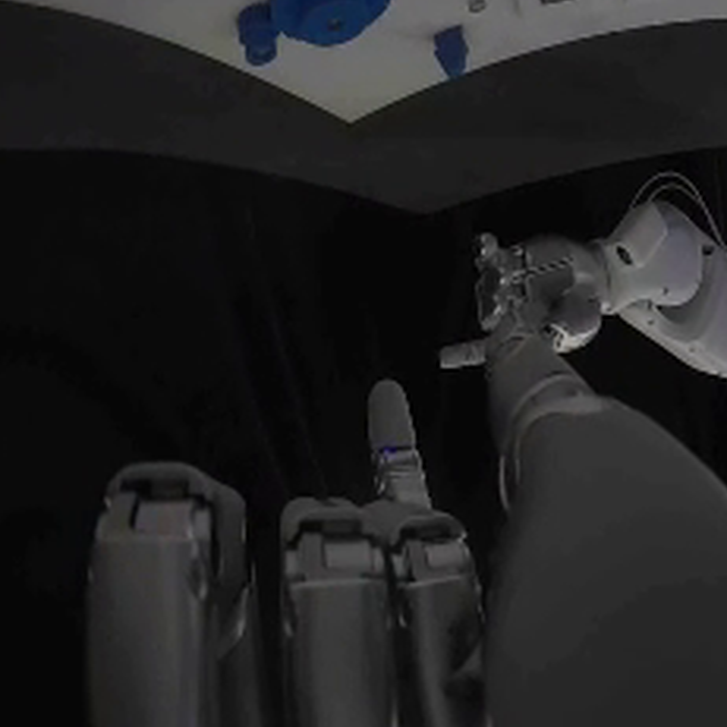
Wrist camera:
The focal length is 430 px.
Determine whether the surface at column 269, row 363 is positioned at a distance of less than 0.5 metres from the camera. no
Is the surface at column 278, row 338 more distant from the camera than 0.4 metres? yes
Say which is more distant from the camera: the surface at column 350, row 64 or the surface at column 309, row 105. The surface at column 309, row 105 is farther.
